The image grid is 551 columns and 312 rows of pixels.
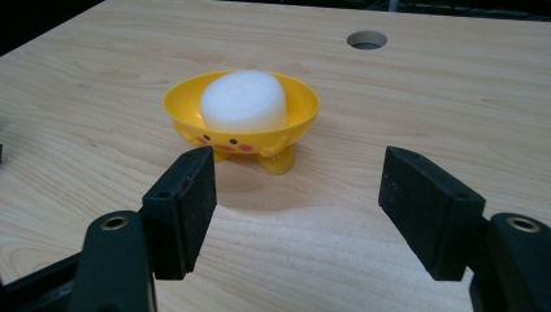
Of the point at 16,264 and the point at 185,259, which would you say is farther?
the point at 16,264

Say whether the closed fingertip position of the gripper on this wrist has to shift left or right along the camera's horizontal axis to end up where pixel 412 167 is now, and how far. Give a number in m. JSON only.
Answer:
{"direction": "right", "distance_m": 0.034}

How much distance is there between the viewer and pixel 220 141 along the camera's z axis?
0.202 metres

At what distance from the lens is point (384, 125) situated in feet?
0.847

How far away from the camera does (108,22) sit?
50.1 centimetres

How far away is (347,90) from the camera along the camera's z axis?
29.8 cm

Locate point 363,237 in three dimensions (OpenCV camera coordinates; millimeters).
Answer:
(61, 55, 192)

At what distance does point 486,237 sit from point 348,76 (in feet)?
0.893

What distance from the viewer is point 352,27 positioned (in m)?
0.386

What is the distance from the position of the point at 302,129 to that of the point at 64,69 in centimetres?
40.0

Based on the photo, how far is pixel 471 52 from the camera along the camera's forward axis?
31.8cm

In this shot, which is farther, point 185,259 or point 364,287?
point 364,287

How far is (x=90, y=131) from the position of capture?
303 millimetres

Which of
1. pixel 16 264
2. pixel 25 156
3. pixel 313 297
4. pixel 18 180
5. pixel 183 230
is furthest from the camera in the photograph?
pixel 25 156

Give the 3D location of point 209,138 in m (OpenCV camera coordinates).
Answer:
(-0.046, -0.013, 0.203)

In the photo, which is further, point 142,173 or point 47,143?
point 47,143

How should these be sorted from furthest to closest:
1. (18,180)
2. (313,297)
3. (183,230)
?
(18,180), (313,297), (183,230)

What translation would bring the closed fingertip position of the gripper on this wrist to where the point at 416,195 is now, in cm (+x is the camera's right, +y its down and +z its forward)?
(3.4, 0.4, -2.7)

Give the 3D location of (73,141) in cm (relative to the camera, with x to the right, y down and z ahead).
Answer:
(-21.3, -1.7, 29.7)

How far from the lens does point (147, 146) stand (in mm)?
277

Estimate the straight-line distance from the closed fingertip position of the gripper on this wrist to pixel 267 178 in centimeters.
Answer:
12.2

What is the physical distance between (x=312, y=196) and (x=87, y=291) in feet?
0.587

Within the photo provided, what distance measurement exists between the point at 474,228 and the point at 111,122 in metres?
0.336

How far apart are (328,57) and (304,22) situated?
0.105m

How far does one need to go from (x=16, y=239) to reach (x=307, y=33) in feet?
1.264

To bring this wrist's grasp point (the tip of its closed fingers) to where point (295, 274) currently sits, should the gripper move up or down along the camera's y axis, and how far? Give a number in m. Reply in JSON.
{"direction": "down", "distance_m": 0.068}

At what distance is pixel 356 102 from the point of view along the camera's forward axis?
0.284m
